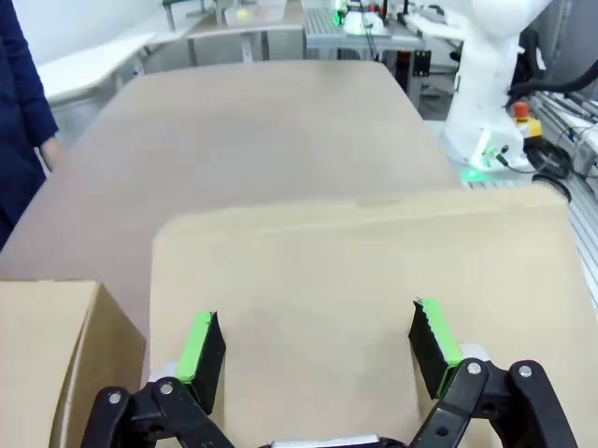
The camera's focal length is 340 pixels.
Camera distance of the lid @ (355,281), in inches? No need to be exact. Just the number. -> 6
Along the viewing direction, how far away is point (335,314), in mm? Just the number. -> 145
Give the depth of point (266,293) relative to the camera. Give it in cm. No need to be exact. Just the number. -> 15
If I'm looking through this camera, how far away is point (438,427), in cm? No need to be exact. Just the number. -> 7
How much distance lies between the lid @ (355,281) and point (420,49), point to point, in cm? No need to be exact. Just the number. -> 173
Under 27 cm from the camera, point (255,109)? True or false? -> False
